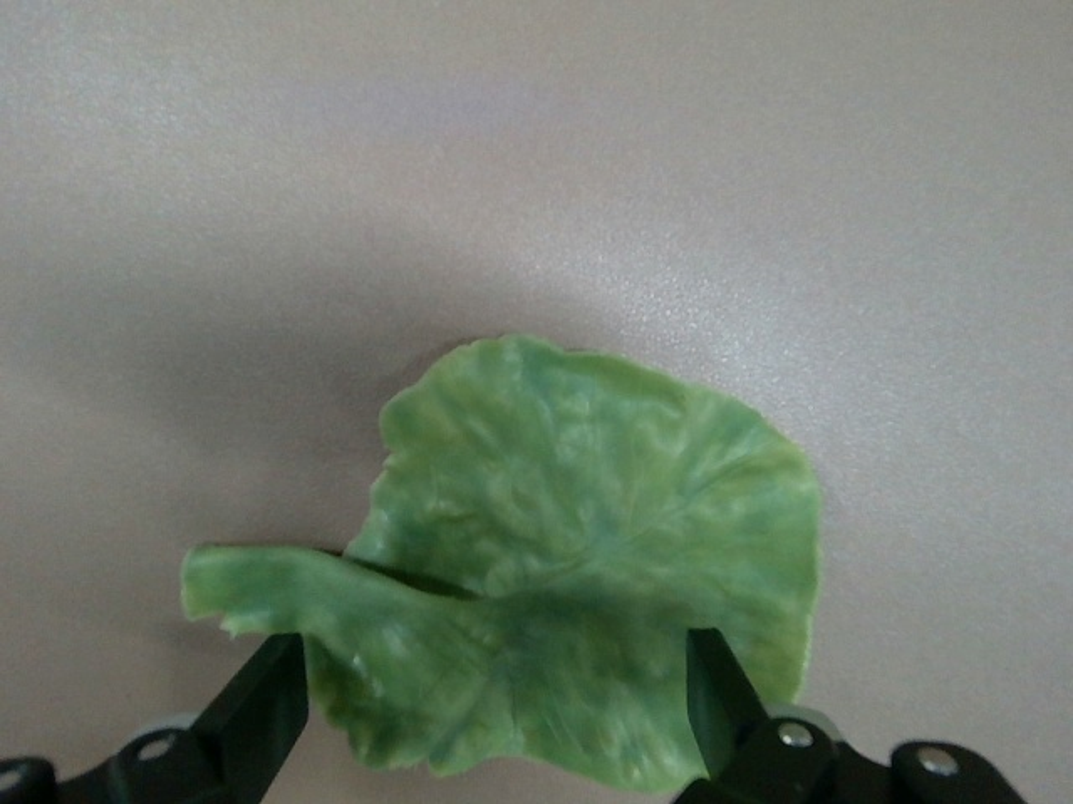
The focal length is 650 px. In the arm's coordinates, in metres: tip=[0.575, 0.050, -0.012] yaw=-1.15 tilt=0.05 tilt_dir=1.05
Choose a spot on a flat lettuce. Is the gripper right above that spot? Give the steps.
Flat lettuce: at (570, 628)
Where the gripper would land: (497, 640)
Gap right in the image ≈ 0.018 m
Gap up in the image ≈ 0.008 m
Image right, in the arm's axes = (cos(yaw), sin(yaw)) = (cos(-1.15), sin(-1.15)) = (0.408, -0.913)
Image up, in the arm's axes = (-sin(yaw), cos(yaw)) = (0.913, 0.408)
Move = gap right * image right + gap up * image up = 0.018 * (0.408, -0.913) + 0.008 * (0.913, 0.408) = (0.015, -0.013) m
Goal = tip + move = (0.575, 0.050) + (0.015, -0.013) = (0.590, 0.037) m
Distance to move = sqrt(0.015^2 + (-0.013)^2) = 0.01985 m
Lined up (within 0.02 m)? 0.01985 < 0.02, so yes
